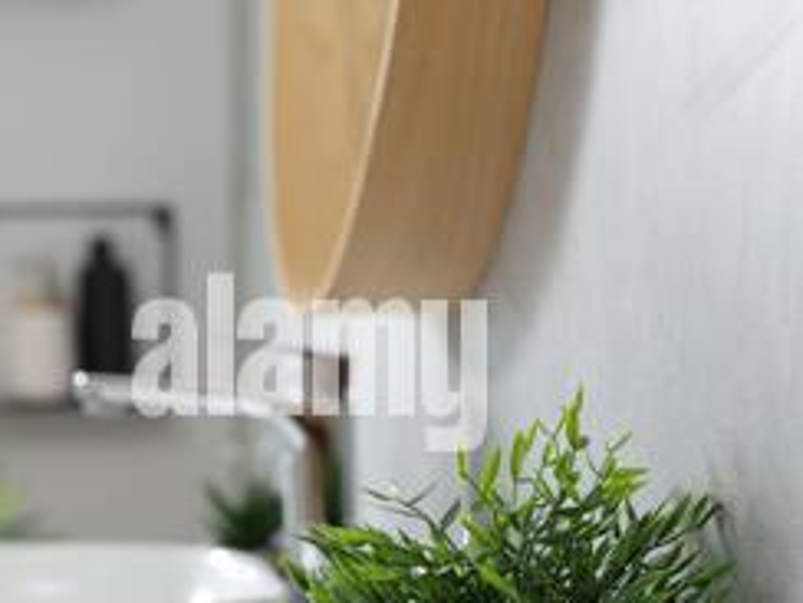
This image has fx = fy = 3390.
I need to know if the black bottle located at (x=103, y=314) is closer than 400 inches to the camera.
Yep
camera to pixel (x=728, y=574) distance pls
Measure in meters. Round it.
Estimated at 1.91 meters.
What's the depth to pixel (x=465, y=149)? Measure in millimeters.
That's 2323 millimeters.
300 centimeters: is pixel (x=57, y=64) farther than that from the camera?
Yep
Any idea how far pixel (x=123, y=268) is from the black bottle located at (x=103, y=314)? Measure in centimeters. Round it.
approx 8 centimeters
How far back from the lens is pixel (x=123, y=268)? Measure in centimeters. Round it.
449 centimeters, roughly.
